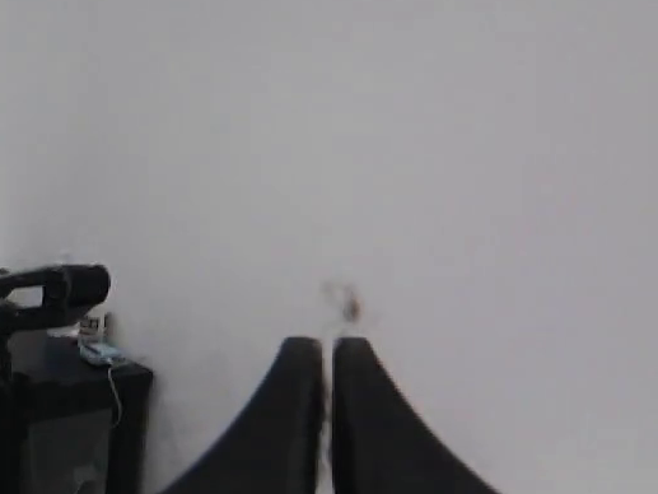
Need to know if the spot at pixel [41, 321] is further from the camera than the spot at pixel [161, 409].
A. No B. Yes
A
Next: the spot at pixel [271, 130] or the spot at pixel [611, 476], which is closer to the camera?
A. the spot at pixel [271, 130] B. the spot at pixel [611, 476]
B
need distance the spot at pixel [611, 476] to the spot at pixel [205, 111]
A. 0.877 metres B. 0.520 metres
A
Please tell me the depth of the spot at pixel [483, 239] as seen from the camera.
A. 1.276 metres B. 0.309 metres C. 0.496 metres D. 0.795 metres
D
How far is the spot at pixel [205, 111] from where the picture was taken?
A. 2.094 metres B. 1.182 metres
B
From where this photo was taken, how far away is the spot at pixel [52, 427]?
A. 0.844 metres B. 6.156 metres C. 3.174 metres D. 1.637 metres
D
